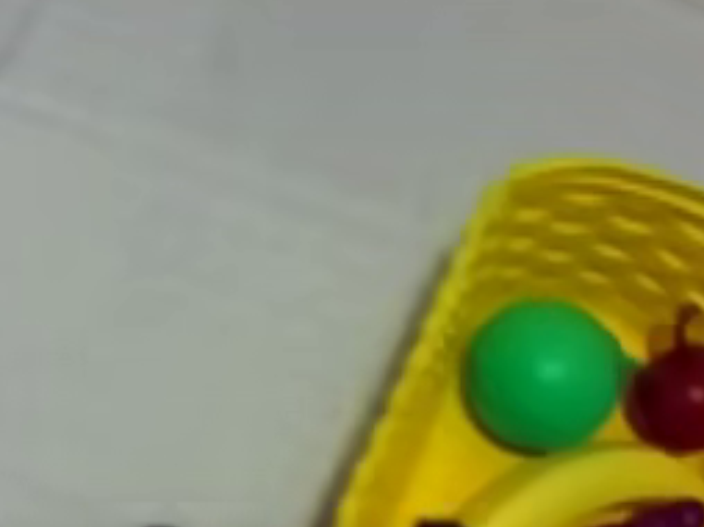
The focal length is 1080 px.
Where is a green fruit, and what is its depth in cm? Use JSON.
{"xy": [544, 370], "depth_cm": 42.1}
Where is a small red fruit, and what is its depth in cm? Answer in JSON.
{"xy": [685, 389], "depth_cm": 44.1}
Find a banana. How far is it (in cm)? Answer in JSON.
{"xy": [591, 486], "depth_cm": 42.3}
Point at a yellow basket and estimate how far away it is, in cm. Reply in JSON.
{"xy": [644, 195], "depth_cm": 40.9}
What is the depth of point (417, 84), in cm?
52.5
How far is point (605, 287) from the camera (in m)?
0.469
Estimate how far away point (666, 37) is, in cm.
56.4
